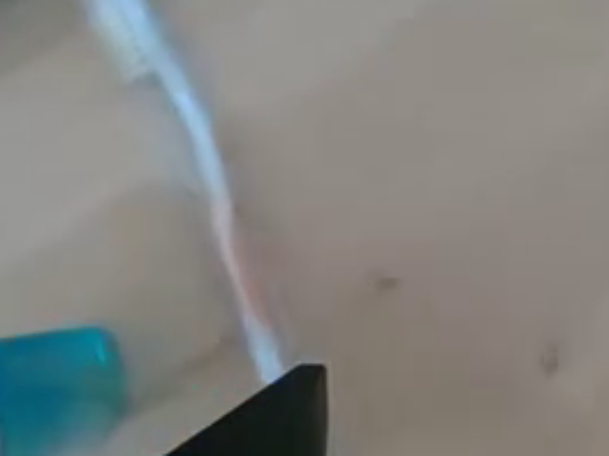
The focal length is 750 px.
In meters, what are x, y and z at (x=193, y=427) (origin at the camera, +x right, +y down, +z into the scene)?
(-0.029, 0.052, 0.200)

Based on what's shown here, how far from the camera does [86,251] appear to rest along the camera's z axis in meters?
0.21

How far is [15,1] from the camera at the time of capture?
0.21m

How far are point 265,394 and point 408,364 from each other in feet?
0.36

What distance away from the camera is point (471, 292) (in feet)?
0.66

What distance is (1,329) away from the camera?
205mm

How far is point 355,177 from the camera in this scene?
204 millimetres

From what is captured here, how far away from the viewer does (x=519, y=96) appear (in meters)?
0.20

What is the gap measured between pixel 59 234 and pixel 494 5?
133 mm

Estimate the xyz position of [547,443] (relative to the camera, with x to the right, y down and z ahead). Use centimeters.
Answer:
(6.6, 5.9, 19.5)

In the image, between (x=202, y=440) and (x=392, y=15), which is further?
(x=392, y=15)

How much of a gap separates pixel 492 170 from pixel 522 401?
6.4 centimetres

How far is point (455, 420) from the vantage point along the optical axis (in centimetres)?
19.7

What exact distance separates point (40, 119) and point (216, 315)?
0.07m

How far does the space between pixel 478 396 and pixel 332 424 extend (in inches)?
1.57

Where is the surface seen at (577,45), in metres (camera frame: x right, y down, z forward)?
(0.077, -0.051, 0.204)

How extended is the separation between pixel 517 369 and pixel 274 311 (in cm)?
6.8

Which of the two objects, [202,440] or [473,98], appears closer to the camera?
[202,440]

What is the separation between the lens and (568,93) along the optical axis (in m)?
0.20

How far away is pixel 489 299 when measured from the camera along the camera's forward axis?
0.20 metres
